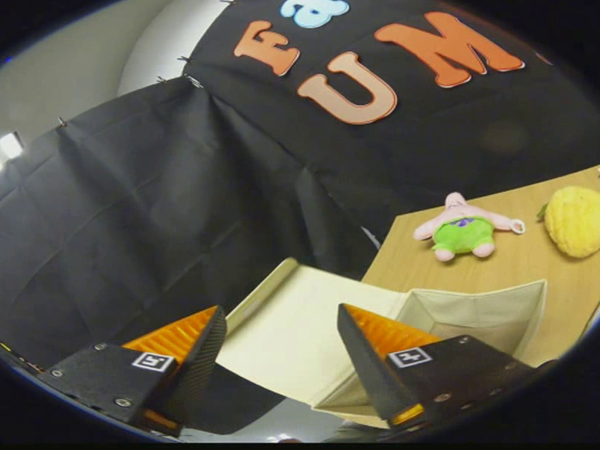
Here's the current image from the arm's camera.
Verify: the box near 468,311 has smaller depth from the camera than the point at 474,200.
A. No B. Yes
B
